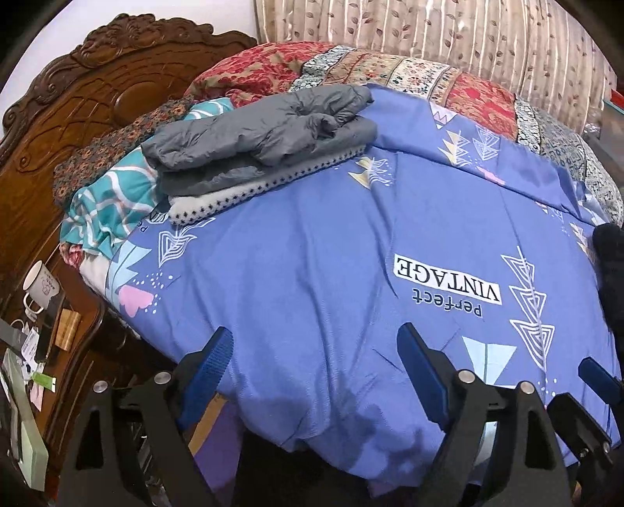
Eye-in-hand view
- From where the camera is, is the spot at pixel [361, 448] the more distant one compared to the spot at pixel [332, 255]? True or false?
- False.
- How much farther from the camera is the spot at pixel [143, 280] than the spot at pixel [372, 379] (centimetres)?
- Roughly 11.1 centimetres.
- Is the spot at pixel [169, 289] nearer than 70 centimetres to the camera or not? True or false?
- True.
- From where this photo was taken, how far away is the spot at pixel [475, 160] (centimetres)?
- Roughly 47.5 centimetres.
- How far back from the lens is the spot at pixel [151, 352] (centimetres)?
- Roughly 46.3 centimetres.
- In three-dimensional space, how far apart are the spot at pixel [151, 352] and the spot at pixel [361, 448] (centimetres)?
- Roughly 52.7 centimetres.
